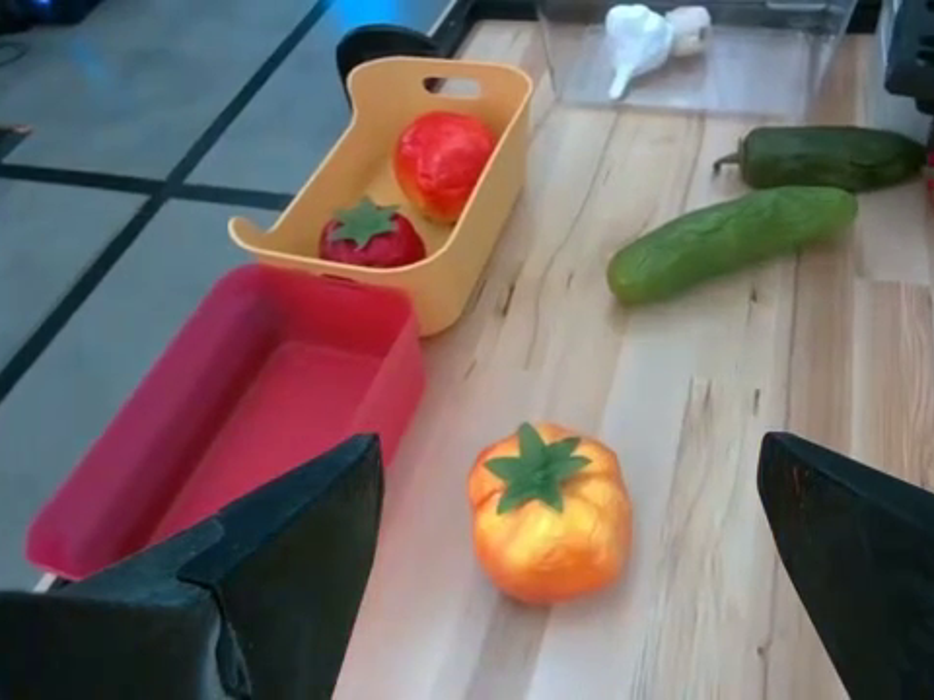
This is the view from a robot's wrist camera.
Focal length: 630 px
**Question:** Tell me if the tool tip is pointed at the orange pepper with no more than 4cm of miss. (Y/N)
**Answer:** N

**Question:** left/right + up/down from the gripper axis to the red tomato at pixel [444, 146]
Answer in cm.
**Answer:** left by 5.8; up by 4.4

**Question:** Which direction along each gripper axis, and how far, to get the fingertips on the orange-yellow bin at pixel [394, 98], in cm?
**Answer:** left by 10.3; up by 7.7; forward by 41.8

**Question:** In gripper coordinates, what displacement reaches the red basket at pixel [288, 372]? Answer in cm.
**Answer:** left by 15.4; down by 9.1; forward by 27.6

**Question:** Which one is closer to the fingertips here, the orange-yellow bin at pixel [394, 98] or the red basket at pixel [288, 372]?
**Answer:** red basket

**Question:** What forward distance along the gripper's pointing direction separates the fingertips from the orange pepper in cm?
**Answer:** 13.3

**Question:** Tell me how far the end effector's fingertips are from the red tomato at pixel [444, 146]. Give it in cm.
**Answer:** 35.7

